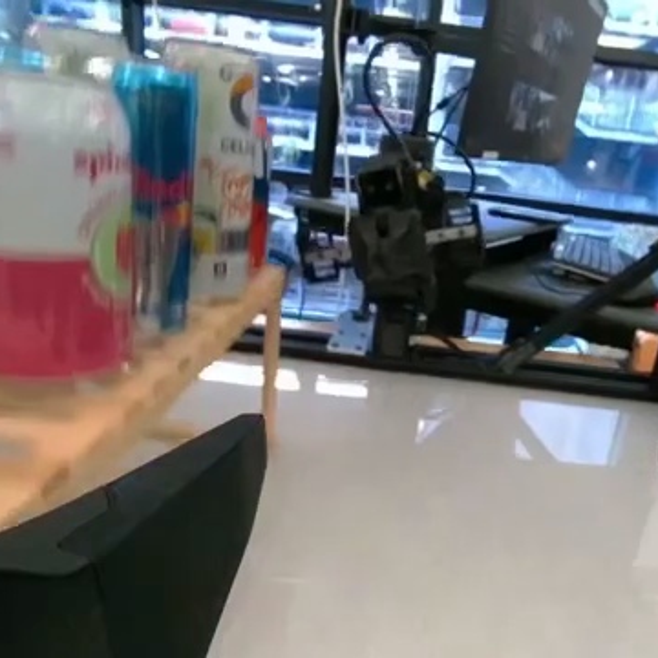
how much left or right till im lined up with the blue can seen at 156,90
In centimetres, please.
12.4 left

distance gripper fingertips→the pink-and-white canned beverage seen at 35,136, in centimetres? Just the number.
18.7

From the tips of the fingers, how far forward along the approach axis is the blue can seen at 156,90, in centimetres? Just the number.
19.4

End effector frame, image vertical: up or down toward the blue can seen at 156,90?
up

